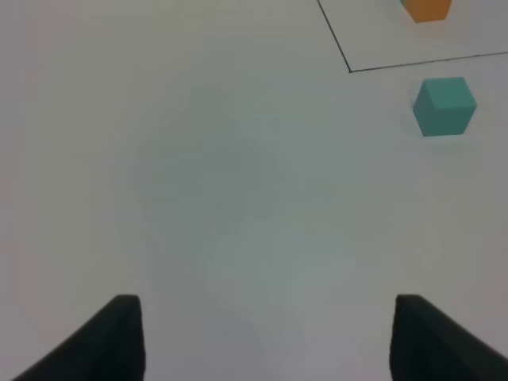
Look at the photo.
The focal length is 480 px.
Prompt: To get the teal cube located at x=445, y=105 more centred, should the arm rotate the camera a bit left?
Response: no

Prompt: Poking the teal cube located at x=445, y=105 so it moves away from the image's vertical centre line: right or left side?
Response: left

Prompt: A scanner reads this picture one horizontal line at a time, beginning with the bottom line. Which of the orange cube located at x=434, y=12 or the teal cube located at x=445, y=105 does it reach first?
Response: the teal cube

